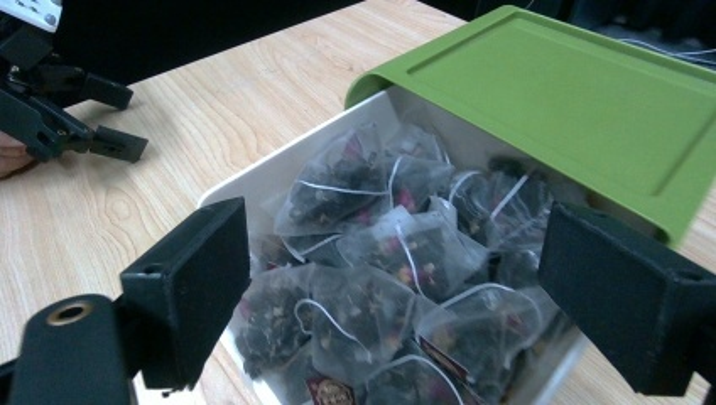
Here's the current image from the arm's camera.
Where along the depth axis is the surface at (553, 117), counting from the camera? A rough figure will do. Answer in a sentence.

It's roughly 16 centimeters from the lens.

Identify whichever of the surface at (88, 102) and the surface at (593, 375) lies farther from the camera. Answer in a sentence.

I think the surface at (88, 102).

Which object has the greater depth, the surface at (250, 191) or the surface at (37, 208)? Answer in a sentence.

The surface at (37, 208) lies farther out.

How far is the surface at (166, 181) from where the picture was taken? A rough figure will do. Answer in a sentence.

The surface at (166, 181) sits about 31 centimeters away.

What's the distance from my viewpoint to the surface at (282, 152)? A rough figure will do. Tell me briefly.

About 17 centimeters from the camera.

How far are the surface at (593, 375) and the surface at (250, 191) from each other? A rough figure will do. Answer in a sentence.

I get 21 centimeters.

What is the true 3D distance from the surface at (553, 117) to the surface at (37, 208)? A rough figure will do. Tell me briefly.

37 centimeters or so.

